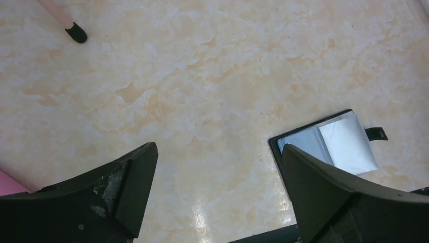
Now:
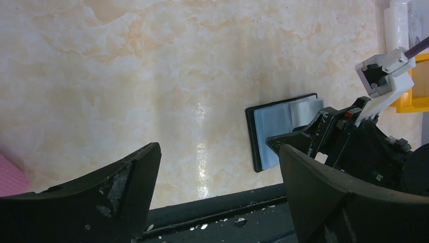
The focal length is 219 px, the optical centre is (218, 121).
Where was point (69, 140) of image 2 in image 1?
hidden
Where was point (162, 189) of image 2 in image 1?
[197, 232]
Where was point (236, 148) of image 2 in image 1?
[264, 183]
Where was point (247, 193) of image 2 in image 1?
[288, 229]
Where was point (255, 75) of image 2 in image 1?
[269, 109]
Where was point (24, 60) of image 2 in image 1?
[83, 145]
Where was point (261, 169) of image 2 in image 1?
hidden
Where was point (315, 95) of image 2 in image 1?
[350, 111]
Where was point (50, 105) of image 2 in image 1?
hidden
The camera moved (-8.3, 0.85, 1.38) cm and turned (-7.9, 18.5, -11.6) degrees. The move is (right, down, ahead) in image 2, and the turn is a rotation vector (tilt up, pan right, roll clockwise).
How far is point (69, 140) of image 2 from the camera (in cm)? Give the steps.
Match in image 1: hidden, so can't triangulate
Estimated depth ≈ 23.6 cm
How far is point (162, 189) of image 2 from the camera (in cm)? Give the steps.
Match in image 1: (197, 232)
Lens distortion: small
With the camera's turn undone = (197, 232) rotated by (7.9, -18.5, 11.6) degrees = (104, 191)
Parallax in x = 104 − 162 = -58 px
Pixels from centre = 104 − 218 = -114 px
Depth = (focal length × move right − pixels from centre × move ahead) / parallax = (219 × (-8.3) − (-114) × 1.38) / (-58) = (-1817.7 − (-157.32)) / (-58) = -1660.38 / (-58) = 28.6 cm
